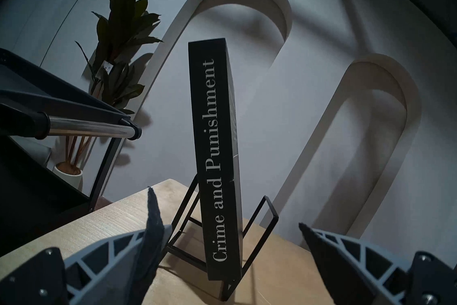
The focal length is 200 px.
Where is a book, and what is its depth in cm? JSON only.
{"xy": [209, 67], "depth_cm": 19.1}
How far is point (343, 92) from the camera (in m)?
1.55
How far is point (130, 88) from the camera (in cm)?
130.5
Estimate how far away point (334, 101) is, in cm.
156.2
